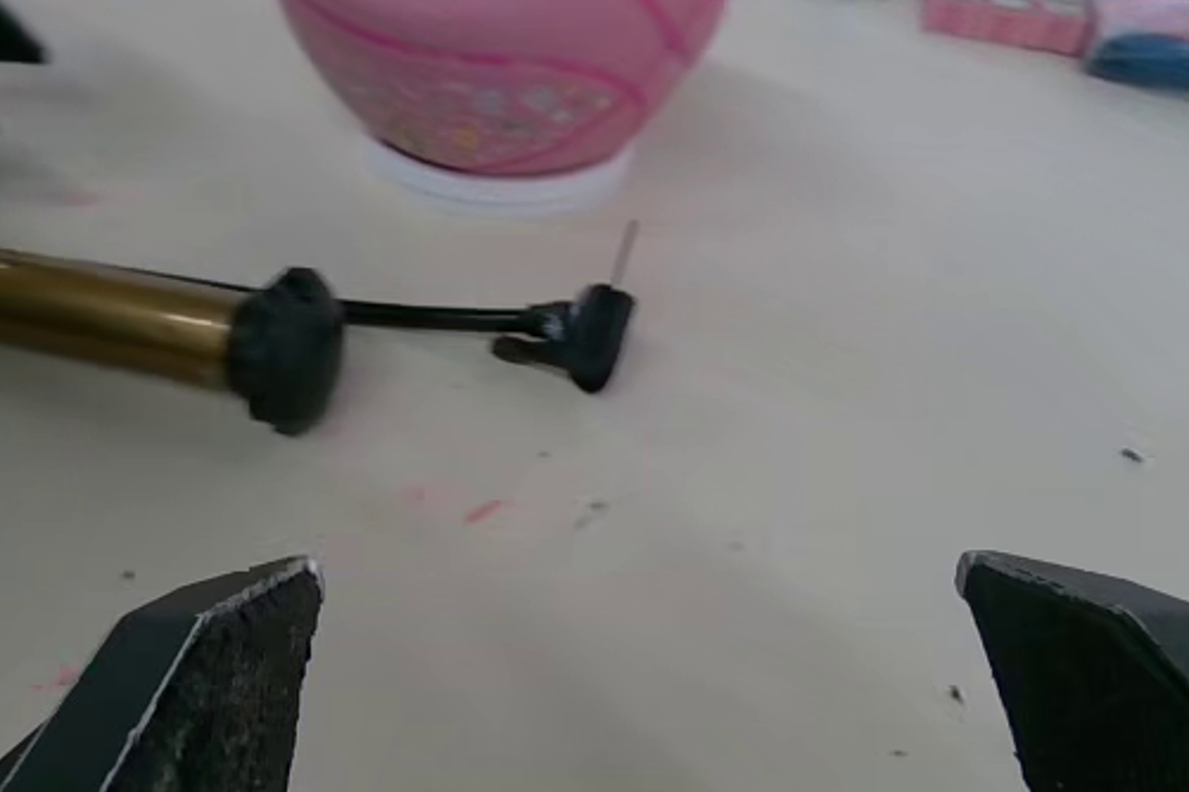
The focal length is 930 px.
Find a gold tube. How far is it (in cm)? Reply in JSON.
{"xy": [74, 309], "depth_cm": 25.5}
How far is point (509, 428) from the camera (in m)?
0.267
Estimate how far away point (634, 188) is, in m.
0.379
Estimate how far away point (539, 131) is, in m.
0.322
